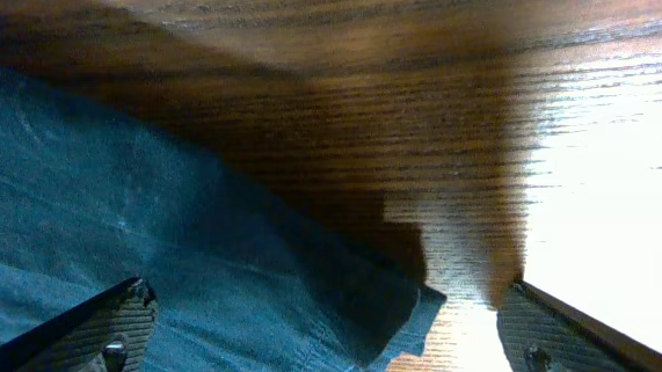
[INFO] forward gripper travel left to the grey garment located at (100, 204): 0.6 inches
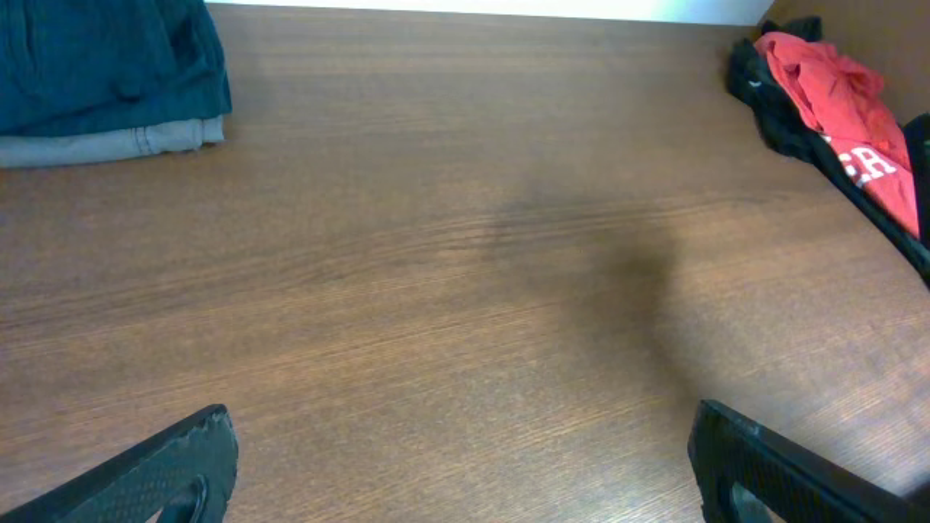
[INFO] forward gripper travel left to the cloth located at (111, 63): 13.4 inches
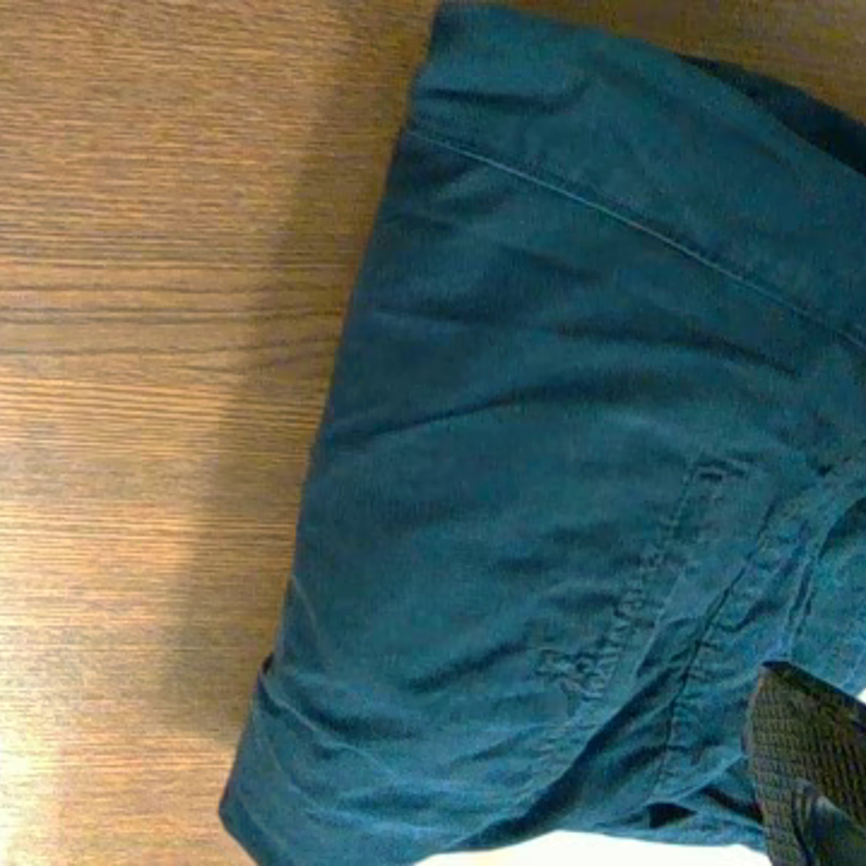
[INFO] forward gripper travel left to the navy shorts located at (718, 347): 6.4 inches
